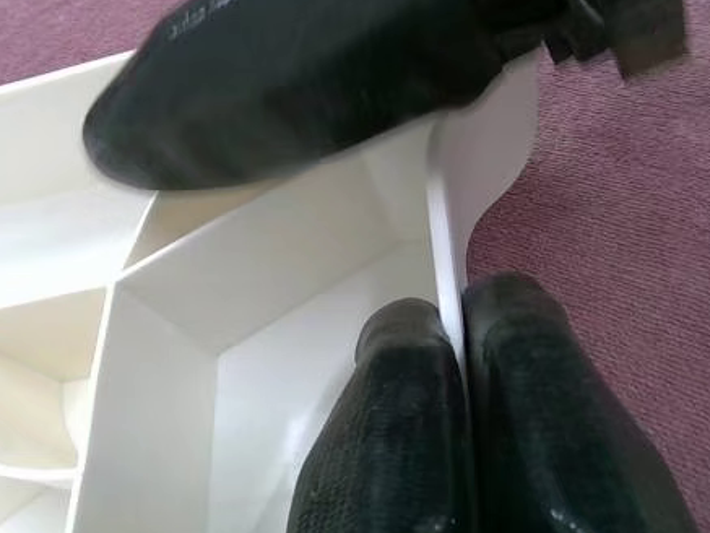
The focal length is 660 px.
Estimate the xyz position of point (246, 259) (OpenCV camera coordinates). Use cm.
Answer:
(-2.3, -0.2, 14.5)

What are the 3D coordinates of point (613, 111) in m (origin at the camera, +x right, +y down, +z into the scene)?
(0.071, -0.043, 0.177)

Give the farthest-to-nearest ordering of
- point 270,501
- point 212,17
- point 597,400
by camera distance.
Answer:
point 270,501 > point 212,17 > point 597,400

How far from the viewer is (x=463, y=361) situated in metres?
0.08

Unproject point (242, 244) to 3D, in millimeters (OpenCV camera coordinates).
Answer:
(-23, -5, 141)

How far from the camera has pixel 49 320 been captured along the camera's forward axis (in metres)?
0.16

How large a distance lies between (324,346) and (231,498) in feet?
0.12

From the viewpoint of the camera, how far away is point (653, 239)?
158mm

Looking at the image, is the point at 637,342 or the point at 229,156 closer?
the point at 229,156

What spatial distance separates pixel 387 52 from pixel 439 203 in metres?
0.03

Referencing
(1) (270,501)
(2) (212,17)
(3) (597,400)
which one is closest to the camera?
(3) (597,400)

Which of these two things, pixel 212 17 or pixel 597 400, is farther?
pixel 212 17

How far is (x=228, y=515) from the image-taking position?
0.463ft

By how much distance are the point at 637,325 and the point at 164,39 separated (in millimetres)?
117

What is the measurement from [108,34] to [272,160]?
0.646 ft

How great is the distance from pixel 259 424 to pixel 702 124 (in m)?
0.14

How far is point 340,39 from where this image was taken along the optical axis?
0.257ft

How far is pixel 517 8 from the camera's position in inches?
3.04

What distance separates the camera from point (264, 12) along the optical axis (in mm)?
81

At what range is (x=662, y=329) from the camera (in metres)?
0.15

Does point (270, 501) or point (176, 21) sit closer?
point (176, 21)

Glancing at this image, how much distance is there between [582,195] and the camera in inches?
6.65
